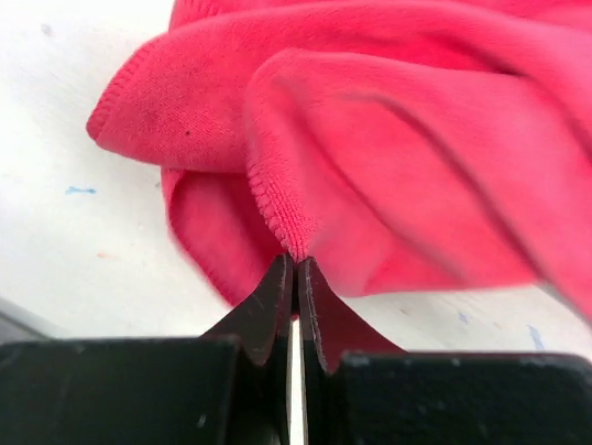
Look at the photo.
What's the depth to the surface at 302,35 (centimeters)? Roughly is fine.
17 cm
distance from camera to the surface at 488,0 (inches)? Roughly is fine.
7 in
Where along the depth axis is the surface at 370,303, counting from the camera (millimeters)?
237 mm
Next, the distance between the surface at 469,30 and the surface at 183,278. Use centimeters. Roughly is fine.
19 cm
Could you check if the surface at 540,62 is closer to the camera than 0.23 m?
yes
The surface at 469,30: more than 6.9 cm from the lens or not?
yes
